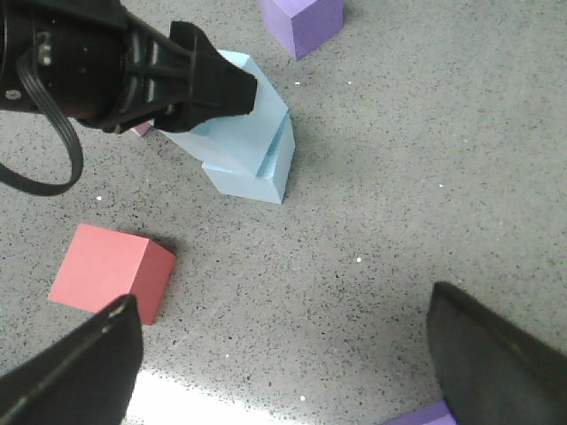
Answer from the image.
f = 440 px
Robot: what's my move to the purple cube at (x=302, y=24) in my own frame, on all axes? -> To get to the purple cube at (x=302, y=24): 0.6 inches right, 3.3 inches up and 13.4 inches forward.
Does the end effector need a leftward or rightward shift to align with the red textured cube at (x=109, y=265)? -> Should be left.
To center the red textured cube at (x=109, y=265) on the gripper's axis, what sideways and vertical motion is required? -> In the gripper's frame, pointing the fingers straight at the red textured cube at (x=109, y=265) calls for a shift of 5.2 inches left and 3.5 inches down.
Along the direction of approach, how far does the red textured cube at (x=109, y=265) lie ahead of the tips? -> 7.6 inches ahead.
